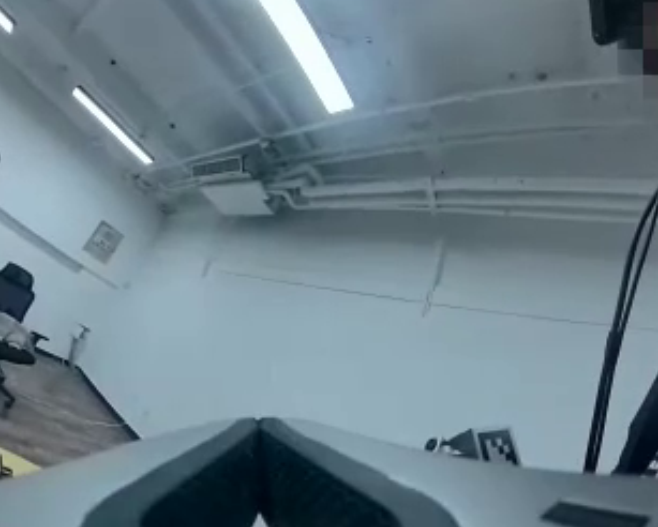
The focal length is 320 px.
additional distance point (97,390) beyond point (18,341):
1.77 meters
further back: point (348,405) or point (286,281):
point (286,281)
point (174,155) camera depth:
4.09 meters
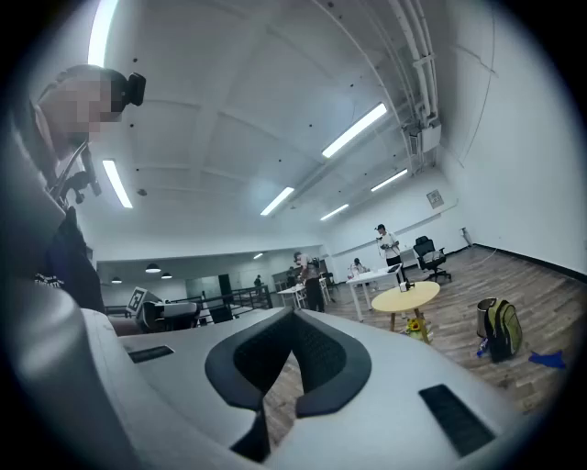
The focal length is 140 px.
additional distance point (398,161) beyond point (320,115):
1.21 meters
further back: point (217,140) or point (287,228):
point (287,228)
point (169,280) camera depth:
6.60 meters
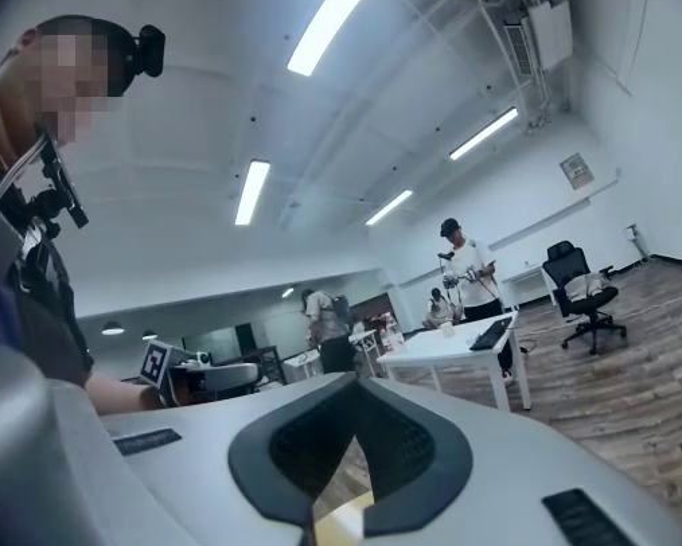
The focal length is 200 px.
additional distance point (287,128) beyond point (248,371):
2.35 meters
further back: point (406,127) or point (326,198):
point (326,198)
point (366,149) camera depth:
3.29 meters
